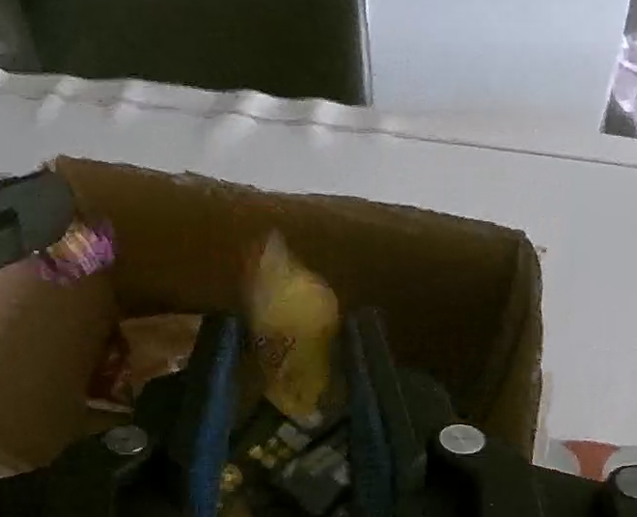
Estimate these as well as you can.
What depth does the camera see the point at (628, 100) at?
It's roughly 139.0 centimeters from the lens.

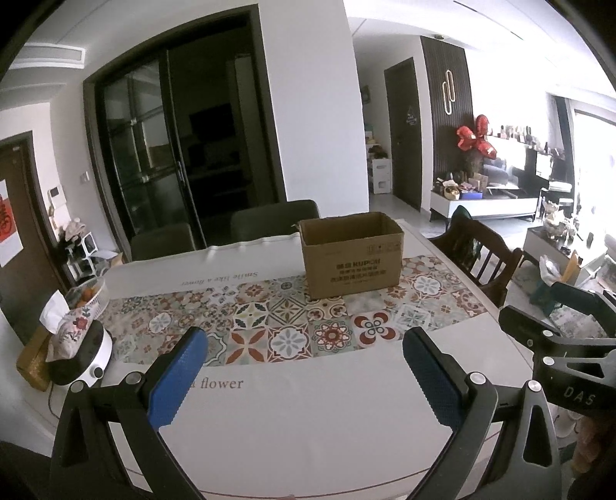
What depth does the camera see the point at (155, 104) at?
It's roughly 120.8 centimeters from the lens.

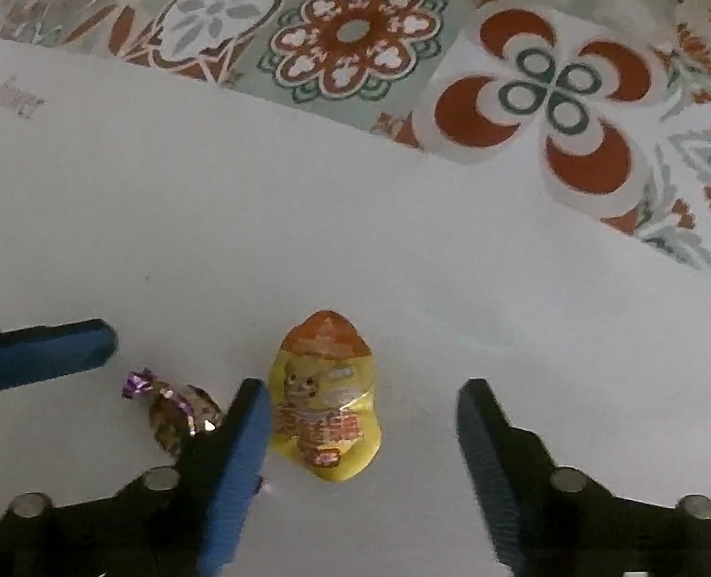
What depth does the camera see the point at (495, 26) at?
It's roughly 17.3 centimeters from the lens.

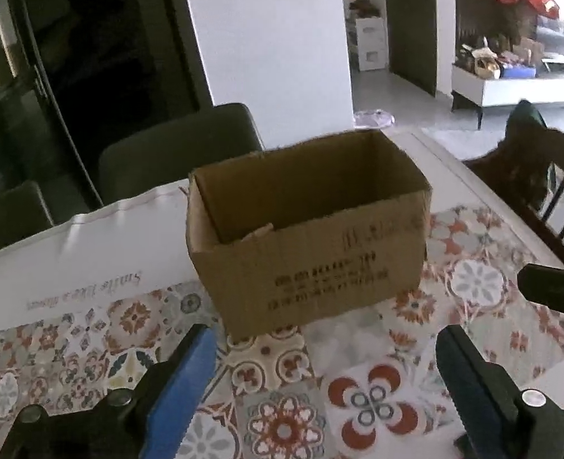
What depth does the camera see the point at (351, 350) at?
It's roughly 35.1 centimeters from the lens.

